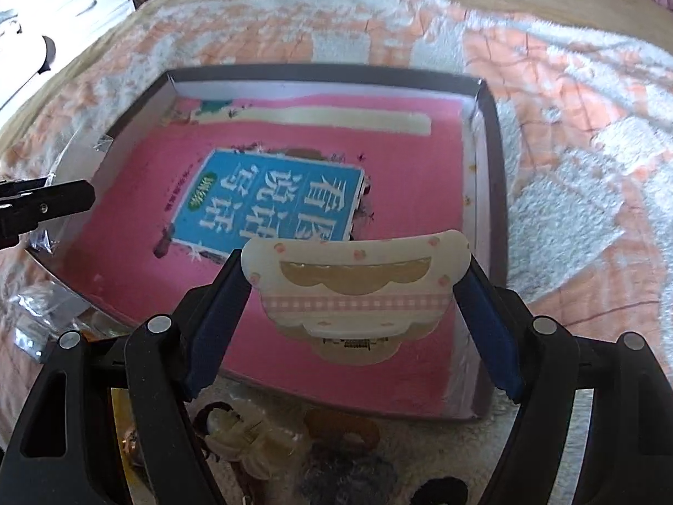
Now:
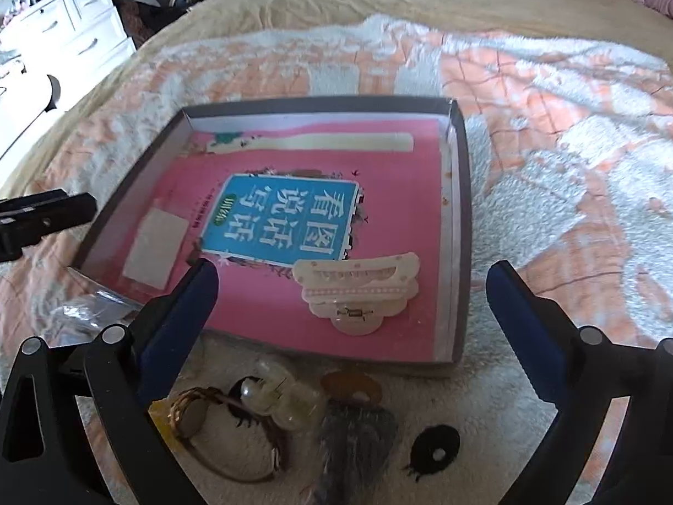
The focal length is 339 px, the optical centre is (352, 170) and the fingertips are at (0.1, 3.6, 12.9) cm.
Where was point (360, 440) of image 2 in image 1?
[351, 499]
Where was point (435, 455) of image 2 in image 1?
out of view
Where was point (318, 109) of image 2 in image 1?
[320, 79]
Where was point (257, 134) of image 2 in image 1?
[248, 104]
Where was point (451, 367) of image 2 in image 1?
[471, 421]
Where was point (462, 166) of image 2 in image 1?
[493, 159]
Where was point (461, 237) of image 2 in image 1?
[491, 251]
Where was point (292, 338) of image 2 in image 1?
[265, 369]
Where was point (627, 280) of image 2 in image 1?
[664, 312]
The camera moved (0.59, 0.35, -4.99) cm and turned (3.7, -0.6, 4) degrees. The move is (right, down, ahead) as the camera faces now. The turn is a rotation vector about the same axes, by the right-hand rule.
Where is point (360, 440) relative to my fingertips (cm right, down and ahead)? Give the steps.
Same point in image 1: (351, 499)
Lens distortion: too large to triangulate
Estimated depth ≈ 12.7 cm
Right of the camera ≈ 0.4 cm
Down from the camera ≈ 13.2 cm
Offset = (right, down, depth) - fingertips = (0.4, 13.2, 12.7) - (0.1, 3.6, 12.9) = (0.3, 9.6, -0.2) cm
If I closed now, would that point be between the fingertips? no
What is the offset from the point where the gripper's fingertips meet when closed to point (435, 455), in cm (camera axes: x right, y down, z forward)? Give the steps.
Same point in image 1: out of view, so can't triangulate
Estimated depth ≈ 12.9 cm
Right of the camera ≈ 4.5 cm
Down from the camera ≈ 15.2 cm
Offset = (right, down, depth) - fingertips = (4.5, 15.2, 12.9) - (0.1, 3.6, 12.9) = (4.4, 11.6, 0.0) cm
If I closed now, would that point be between the fingertips? no
